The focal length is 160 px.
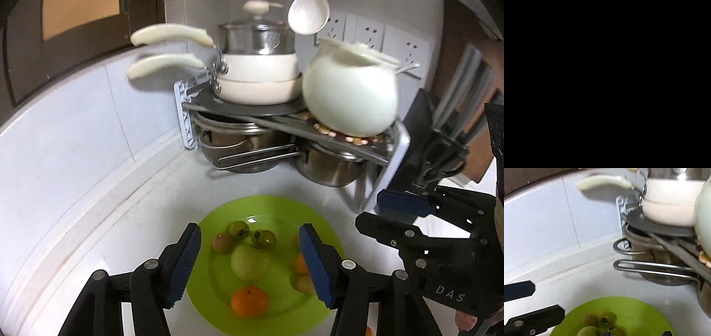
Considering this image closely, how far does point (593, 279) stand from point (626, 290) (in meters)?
0.09

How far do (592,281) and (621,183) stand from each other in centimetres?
23.6

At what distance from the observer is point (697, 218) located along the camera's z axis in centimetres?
17.5

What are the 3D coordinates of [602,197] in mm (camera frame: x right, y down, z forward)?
(-19, -146, 418)

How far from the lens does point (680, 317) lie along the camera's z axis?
0.26 meters

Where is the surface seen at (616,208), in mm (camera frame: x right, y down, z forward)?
(21, -120, 444)

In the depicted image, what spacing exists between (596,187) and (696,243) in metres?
0.28

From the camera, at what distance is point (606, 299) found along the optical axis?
0.31 m

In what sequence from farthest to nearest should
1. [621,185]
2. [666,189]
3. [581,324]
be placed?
[621,185]
[581,324]
[666,189]

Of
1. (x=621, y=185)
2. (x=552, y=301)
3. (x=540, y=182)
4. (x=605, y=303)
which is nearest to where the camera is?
(x=605, y=303)

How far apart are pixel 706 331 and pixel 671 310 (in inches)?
3.08

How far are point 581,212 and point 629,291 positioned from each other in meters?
0.24

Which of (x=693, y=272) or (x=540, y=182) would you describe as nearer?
(x=693, y=272)

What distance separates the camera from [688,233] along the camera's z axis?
0.24 m

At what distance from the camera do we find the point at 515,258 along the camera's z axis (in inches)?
16.34

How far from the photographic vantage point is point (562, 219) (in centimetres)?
41.7

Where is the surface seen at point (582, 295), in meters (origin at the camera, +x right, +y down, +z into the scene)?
(-0.058, 0.096, 0.362)

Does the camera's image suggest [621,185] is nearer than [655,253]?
No

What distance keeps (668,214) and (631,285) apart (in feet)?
0.58

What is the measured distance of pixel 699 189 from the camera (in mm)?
231

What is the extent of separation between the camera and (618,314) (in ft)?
0.93

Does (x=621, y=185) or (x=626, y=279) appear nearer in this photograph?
(x=621, y=185)

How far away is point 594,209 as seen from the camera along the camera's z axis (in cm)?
43.0
